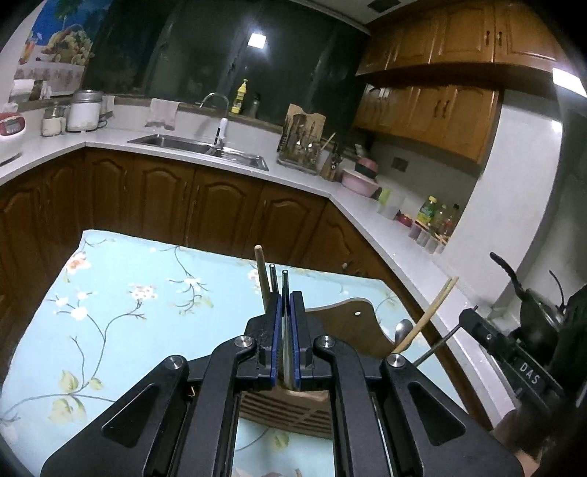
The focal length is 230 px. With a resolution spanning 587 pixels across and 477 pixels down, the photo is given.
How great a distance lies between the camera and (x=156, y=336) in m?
0.266

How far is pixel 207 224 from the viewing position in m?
1.185

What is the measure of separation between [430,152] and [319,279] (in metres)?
1.101

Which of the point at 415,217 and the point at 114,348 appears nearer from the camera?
the point at 114,348

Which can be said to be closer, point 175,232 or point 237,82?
point 175,232

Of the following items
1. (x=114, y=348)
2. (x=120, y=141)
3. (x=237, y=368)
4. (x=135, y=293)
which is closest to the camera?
(x=237, y=368)

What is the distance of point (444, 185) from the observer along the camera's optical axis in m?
1.029

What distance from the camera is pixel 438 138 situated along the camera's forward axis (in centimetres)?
78.9

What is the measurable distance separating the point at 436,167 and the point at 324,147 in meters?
0.763

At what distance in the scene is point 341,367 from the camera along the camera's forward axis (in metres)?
0.063

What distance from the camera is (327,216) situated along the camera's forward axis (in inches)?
47.34

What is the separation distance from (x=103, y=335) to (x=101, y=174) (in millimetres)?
1128

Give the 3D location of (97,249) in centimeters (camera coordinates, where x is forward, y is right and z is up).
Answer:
(34.3, -37.1, -1.7)

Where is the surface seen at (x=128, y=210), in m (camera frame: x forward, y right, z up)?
(1.050, -0.866, 0.174)

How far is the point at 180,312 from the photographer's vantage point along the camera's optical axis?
32.0 centimetres

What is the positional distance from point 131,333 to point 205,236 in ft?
3.305

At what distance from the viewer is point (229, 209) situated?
3.821 ft

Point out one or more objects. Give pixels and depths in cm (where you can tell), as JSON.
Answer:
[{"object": "wooden handle", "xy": [261, 275]}, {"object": "spoon", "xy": [401, 328], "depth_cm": 20.9}, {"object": "thin flat metal utensil", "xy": [284, 290]}, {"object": "floral blue tablecloth", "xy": [139, 294], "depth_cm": 31.3}]
